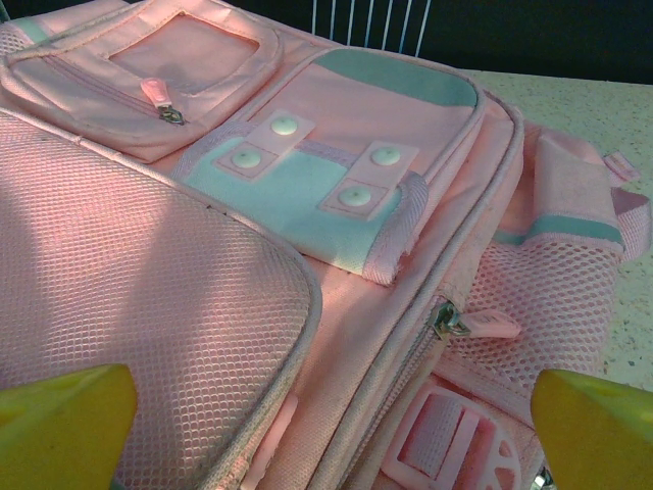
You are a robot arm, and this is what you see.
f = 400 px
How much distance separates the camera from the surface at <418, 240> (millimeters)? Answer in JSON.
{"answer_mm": 165}
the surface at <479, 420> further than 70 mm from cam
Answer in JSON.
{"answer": true}
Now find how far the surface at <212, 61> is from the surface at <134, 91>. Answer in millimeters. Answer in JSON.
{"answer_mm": 58}
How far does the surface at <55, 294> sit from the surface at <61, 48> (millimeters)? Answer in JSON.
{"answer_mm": 190}
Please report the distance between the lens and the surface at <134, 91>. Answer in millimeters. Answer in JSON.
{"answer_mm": 233}
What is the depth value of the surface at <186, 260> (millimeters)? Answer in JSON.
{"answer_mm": 137}
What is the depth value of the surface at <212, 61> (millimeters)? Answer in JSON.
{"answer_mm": 264}
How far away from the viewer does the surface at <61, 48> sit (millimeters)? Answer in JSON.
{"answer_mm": 241}
